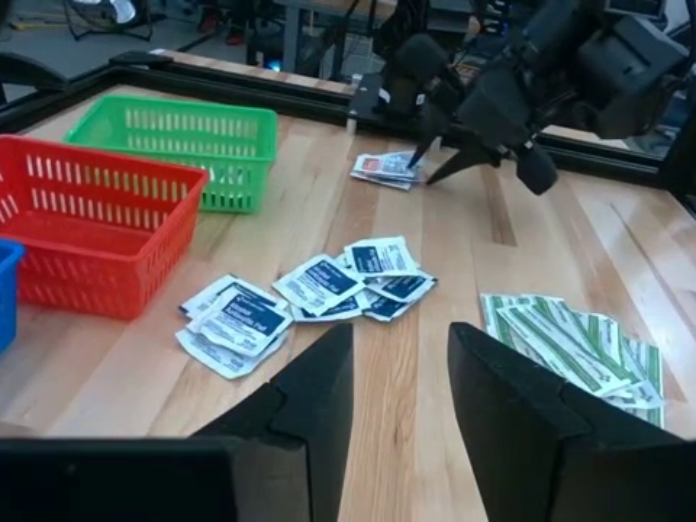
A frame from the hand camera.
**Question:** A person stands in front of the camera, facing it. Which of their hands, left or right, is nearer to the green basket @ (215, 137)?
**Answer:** right

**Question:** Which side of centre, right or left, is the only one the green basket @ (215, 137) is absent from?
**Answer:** right

